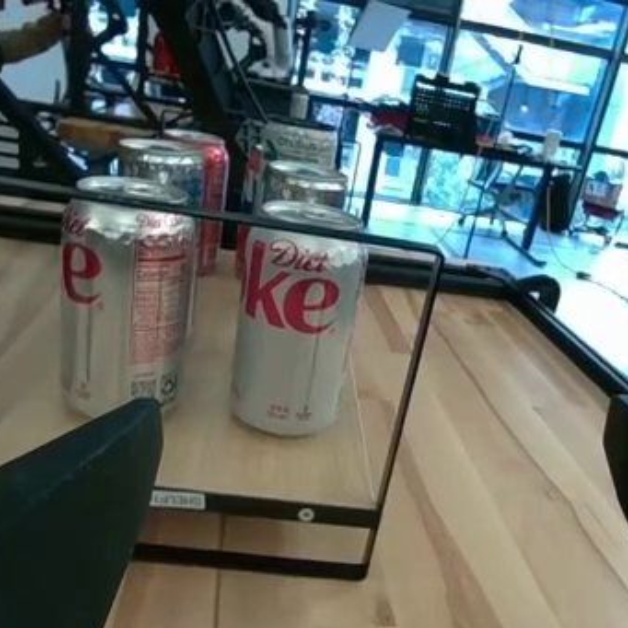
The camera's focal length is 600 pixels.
Q1. What is the Euclidean distance from the gripper fingertips to the slim can at <129, 247>?
A) 4.9 inches
B) 2.9 inches
C) 14.2 inches
D) 8.3 inches
A1. D) 8.3 inches

